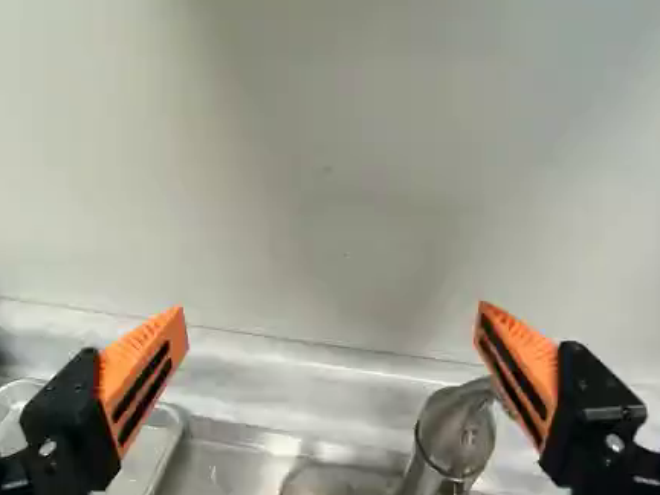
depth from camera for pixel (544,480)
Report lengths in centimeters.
37.8 centimeters
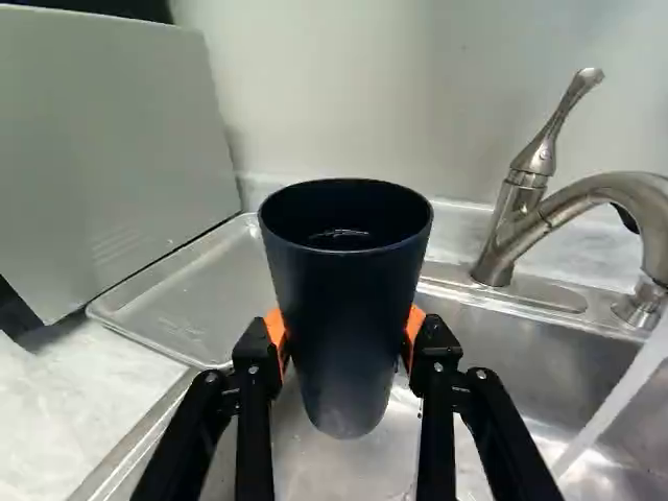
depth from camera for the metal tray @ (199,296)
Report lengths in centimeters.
36.1 centimeters
